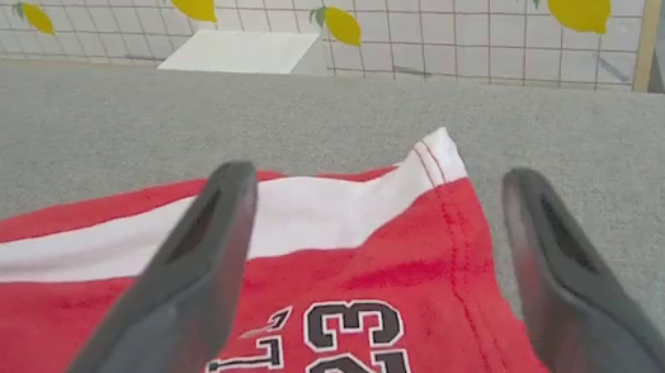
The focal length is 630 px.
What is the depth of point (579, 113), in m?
0.332
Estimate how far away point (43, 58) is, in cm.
117.2
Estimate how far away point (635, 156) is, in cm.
29.3
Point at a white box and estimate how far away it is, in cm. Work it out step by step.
Pixel: (239, 50)
Opposite edges: (176, 51), (325, 53)
Size in pixels = √((325 - 176)² + (53 - 51)²) = 149 px
Real size ≈ 23.6 cm
Depth = focal length · real size / size in pixels = 630 · 23.6 / 149 = 99.8 cm
